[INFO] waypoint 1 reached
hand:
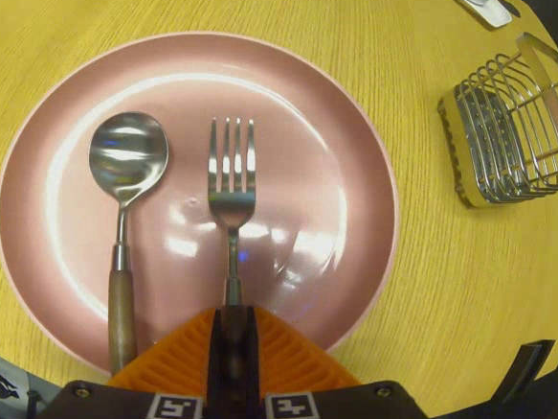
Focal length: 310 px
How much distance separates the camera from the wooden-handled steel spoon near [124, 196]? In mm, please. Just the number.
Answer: 143
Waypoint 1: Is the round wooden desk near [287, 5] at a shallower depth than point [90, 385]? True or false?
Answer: false
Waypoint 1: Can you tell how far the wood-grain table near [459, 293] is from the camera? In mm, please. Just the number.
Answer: 190
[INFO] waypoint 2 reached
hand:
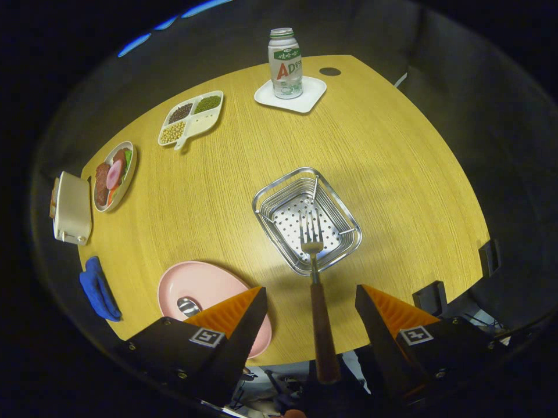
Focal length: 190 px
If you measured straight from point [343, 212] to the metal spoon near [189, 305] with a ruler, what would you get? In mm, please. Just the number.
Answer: 292
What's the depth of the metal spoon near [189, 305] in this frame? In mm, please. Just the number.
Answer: 244
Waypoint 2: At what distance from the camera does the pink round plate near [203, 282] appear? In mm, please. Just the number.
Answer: 253
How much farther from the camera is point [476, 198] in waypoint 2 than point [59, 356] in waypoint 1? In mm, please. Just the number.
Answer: 85
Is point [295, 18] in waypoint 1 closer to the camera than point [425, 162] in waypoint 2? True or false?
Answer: true
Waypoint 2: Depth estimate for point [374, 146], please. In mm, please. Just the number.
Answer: 272
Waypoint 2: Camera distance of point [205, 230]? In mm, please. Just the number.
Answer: 283
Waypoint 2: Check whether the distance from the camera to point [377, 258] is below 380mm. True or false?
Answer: true
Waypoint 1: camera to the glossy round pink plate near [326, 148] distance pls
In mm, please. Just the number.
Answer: 175
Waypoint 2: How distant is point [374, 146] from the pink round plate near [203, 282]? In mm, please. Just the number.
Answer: 366
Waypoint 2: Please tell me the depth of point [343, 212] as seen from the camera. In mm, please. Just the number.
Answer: 251
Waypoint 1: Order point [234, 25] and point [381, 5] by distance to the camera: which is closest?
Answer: point [234, 25]
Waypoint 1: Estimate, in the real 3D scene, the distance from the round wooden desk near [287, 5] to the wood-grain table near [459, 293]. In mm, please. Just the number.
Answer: 282
